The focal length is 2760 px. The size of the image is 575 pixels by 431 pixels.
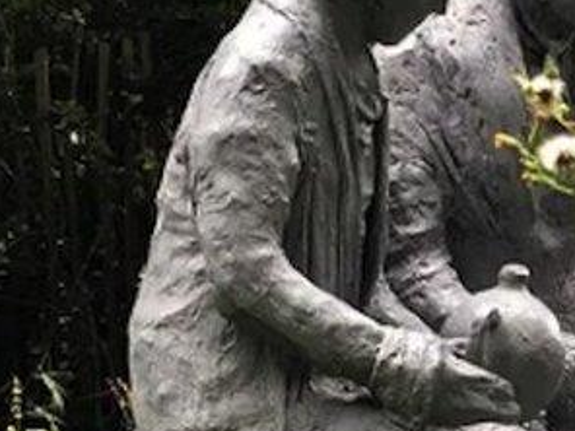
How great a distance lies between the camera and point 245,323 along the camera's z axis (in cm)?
422

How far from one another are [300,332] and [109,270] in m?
4.23

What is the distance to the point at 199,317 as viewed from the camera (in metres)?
4.28

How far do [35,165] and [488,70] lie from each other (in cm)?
368

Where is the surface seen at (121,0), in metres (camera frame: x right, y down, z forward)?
(-0.51, -0.66, 8.47)

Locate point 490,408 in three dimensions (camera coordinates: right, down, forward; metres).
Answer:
(0.31, 0.30, 4.23)

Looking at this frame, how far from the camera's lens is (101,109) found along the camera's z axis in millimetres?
8329

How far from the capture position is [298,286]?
163 inches

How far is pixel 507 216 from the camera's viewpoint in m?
4.74

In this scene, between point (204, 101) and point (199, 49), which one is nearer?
point (204, 101)

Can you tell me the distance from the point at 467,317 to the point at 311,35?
0.51m

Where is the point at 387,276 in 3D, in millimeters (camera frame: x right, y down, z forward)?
(167, 102, 4606)

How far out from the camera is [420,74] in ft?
15.6

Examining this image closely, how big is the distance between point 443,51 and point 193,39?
388 cm

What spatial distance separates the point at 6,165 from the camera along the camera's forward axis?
8204 millimetres

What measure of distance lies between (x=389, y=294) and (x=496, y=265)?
0.31 m

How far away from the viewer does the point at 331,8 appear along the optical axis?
4327mm

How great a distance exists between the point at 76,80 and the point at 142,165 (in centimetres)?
33

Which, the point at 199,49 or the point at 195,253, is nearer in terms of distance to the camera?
the point at 195,253

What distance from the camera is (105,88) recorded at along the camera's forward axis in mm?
8340
